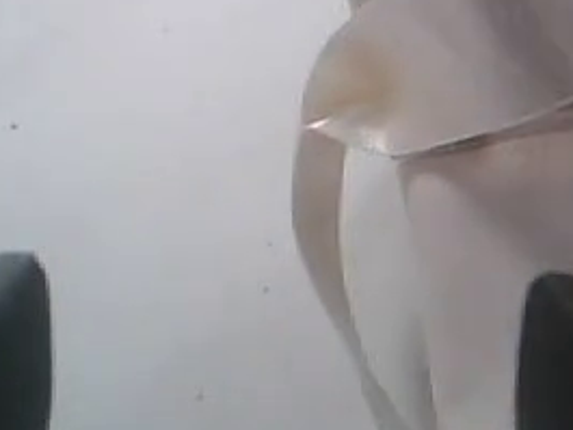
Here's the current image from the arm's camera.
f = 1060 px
Operator: How far back from the lens is the spot at (405, 318)?
(a) 30.9 cm (b) 57.5 cm
Robot: a
Operator: How far back from the lens is the spot at (31, 415)?
(a) 11.8 cm (b) 17.4 cm (c) 25.6 cm (d) 8.0 cm
Robot: a
Operator: what is distance between the spot at (390, 329) and the spot at (78, 327)
(a) 4.8 cm (b) 9.5 cm
Robot: b
Operator: Along the viewing direction, how far away is the spot at (390, 329)?
(a) 31.0 cm (b) 59.1 cm
Robot: a
Operator: Please tell me the depth of the spot at (78, 327) as seen from the camera.
(a) 33.2 cm (b) 16.6 cm
Robot: a
Operator: Report the point-to-point distance between the spot at (139, 48) and the spot at (31, 415).
(a) 23.5 cm (b) 13.7 cm
Robot: a
Operator: Distance of the spot at (139, 48) from the lens?
(a) 54.4 cm (b) 34.0 cm
Robot: b
